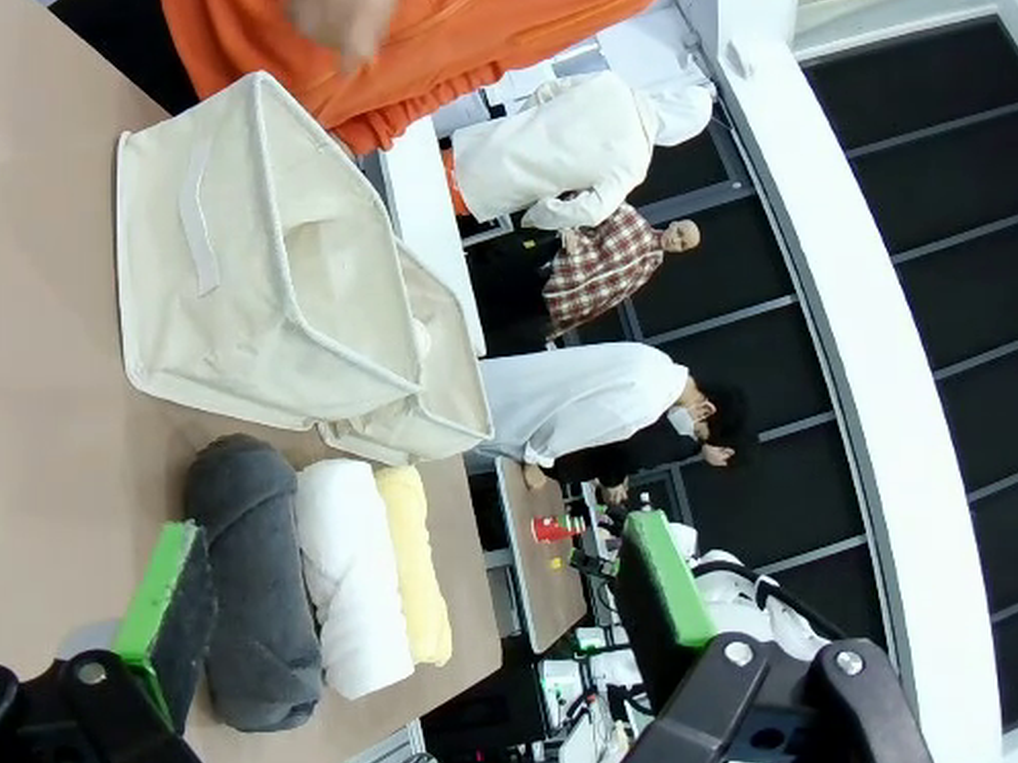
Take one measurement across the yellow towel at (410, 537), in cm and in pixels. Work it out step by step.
Physical size ≈ 21.1 cm
Opposite edges: (396, 468), (436, 663)
Size in pixels = √((436 − 396)² + (663 − 468)²) = 199 px
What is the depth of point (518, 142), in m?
2.153
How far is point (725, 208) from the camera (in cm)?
441.9
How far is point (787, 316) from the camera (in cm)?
407.8
